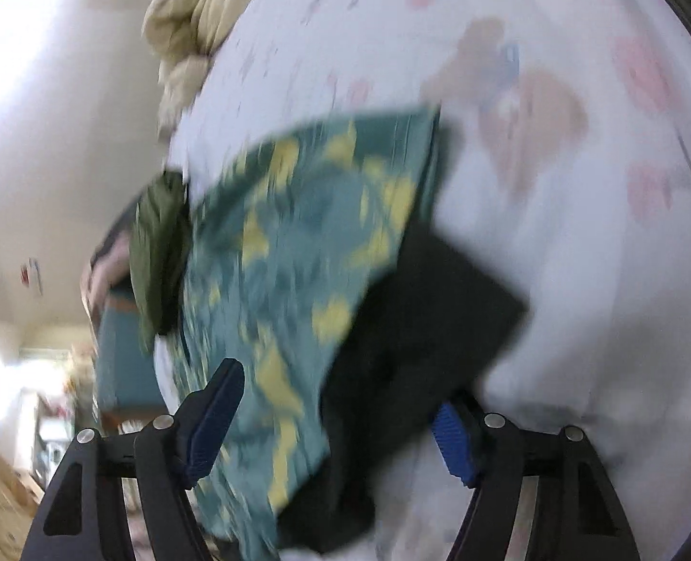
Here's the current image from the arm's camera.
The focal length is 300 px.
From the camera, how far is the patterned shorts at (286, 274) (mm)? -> 178 mm
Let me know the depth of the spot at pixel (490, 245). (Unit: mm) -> 83 mm
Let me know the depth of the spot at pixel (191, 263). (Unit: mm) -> 342 mm
